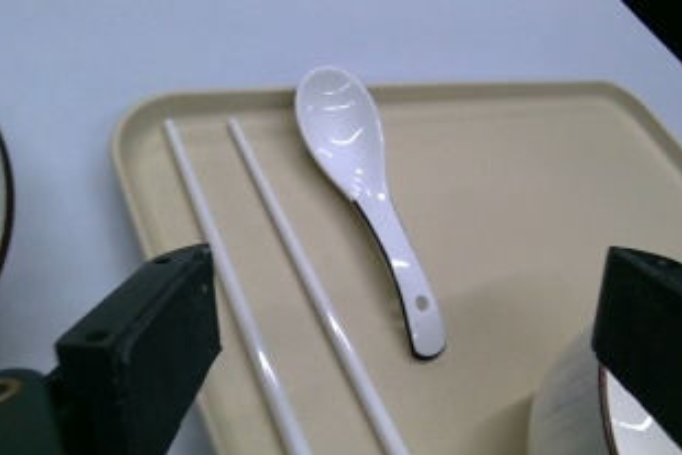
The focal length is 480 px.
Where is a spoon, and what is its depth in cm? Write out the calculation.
Pixel: (337, 113)
Endpoints: (314, 72), (443, 329)
Span in the image = √((443 - 314)² + (329 - 72)²) = 288 px
Real span ≈ 12.7 cm
Distance from the camera = focal length × real span / span in the image = 480 × 12.7 / 288 = 21.2 cm
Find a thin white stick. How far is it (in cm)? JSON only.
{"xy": [282, 412], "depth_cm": 15.1}
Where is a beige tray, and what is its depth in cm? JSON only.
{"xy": [542, 174], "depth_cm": 28.6}
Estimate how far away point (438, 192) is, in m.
0.241
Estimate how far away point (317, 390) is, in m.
0.163
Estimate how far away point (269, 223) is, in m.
0.191
